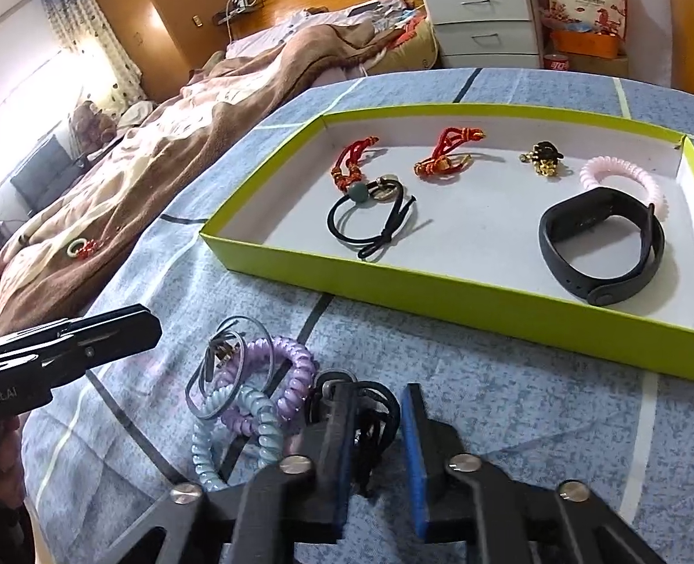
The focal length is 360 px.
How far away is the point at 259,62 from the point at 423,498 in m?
1.568

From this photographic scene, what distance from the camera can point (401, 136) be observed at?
0.252 metres

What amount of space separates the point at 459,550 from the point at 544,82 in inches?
14.43

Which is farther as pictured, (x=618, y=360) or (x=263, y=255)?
(x=263, y=255)

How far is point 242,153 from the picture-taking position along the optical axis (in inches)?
14.72

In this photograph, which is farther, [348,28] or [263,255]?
[348,28]

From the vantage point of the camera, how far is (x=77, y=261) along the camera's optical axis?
1.812 ft

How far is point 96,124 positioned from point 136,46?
617 millimetres

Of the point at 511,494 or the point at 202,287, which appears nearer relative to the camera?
the point at 511,494

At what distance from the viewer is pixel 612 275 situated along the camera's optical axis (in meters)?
0.128

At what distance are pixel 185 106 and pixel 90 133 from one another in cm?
125.6

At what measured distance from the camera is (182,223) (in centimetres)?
31.1

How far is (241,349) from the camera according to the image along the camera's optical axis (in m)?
0.149

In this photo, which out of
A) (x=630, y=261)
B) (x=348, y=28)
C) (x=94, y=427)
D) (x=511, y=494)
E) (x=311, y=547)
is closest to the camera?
(x=511, y=494)

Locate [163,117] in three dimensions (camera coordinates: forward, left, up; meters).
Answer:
(1.371, 0.855, 0.765)

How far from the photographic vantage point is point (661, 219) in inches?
5.24

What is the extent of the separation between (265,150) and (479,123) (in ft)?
0.742

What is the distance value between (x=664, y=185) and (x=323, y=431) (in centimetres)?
22.8

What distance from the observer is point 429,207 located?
198 millimetres

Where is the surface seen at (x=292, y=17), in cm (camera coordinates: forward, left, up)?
(155.4, 32.6, 145.6)

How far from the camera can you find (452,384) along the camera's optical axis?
0.129 metres

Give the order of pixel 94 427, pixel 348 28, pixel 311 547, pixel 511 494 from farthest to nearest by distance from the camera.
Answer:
1. pixel 348 28
2. pixel 94 427
3. pixel 311 547
4. pixel 511 494

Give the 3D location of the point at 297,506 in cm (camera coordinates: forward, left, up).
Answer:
(6.4, 1.1, -4.7)
